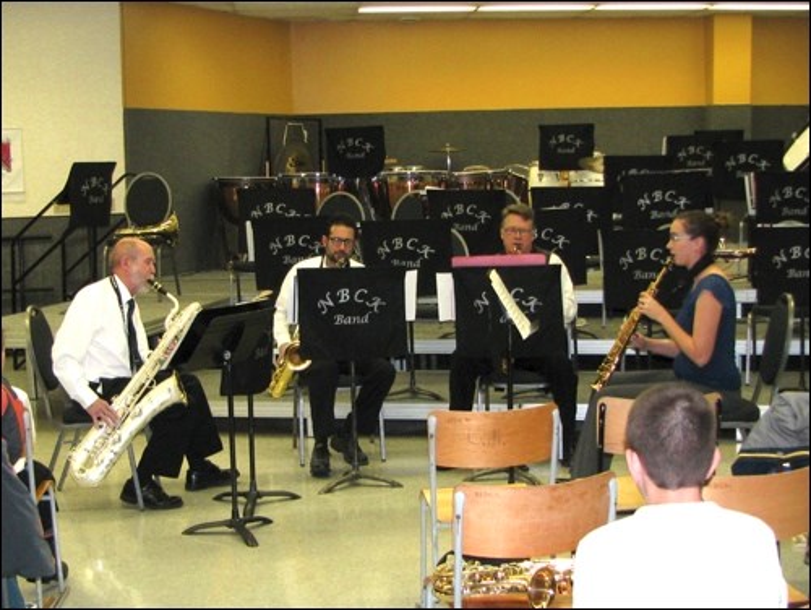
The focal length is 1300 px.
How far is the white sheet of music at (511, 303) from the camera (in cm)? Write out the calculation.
Endpoints: (488, 272), (533, 334)
Physical span ≈ 37.2 cm
Apparent span = √((533 - 488)² + (334 - 272)²) = 77 px
Depth = focal length · physical span / apparent span = 1300 · 37.2 / 77 = 628.1 cm
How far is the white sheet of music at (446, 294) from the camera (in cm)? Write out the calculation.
Endpoints: (444, 272), (447, 322)
Physical span ≈ 25.6 cm
Apparent span = √((447 - 444)² + (322 - 272)²) = 50 px
Depth = focal length · physical span / apparent span = 1300 · 25.6 / 50 = 665.6 cm
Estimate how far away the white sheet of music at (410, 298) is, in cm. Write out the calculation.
Endpoints: (411, 270), (411, 321)
Physical span ≈ 28.2 cm
Apparent span = 321 - 270 = 51 px
Depth = focal length · physical span / apparent span = 1300 · 28.2 / 51 = 718.8 cm
